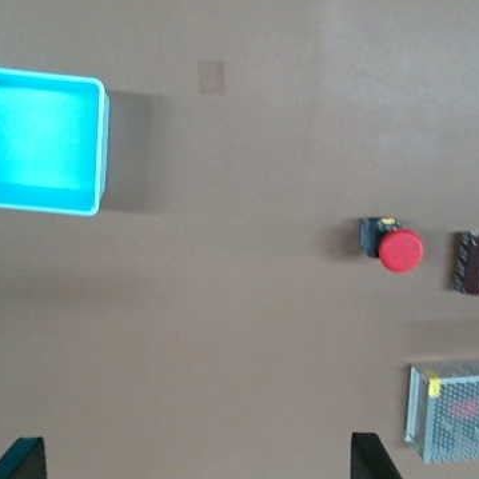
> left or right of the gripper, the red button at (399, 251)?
right
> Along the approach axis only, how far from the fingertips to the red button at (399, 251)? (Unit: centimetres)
28.4 centimetres
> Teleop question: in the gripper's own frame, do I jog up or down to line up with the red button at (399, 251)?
up
